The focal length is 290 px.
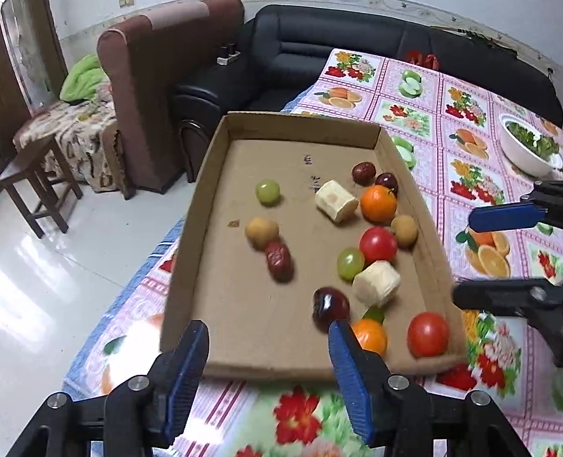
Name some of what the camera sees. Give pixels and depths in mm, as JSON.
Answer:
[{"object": "black sofa", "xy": [306, 54], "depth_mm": 1369}, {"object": "shallow cardboard tray", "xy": [206, 224], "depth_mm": 265}, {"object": "wooden stool", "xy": [36, 187], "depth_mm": 1098}, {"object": "fruit-print tablecloth", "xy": [471, 177], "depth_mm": 351}, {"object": "brown armchair", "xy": [159, 82], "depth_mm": 1132}]

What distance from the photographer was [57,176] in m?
1.502

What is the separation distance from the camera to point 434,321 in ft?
0.592

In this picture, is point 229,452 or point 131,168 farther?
point 131,168

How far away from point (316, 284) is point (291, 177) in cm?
13.5

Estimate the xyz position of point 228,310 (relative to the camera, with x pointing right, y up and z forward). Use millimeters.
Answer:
(-40, -61, 211)

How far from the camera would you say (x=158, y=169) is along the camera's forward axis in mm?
1379

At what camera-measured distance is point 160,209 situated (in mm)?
1416

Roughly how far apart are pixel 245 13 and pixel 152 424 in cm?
206.6

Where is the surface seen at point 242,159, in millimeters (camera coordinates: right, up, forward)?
(-45, 82, 339)

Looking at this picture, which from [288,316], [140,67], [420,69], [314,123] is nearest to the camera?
[288,316]

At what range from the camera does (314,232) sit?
0.265 metres

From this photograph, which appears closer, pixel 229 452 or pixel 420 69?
pixel 229 452

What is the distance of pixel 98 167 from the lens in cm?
141.3

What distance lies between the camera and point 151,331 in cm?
19.7

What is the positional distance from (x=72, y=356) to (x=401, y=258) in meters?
1.235

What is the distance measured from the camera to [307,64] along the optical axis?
136.6 centimetres

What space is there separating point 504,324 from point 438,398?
0.712 feet
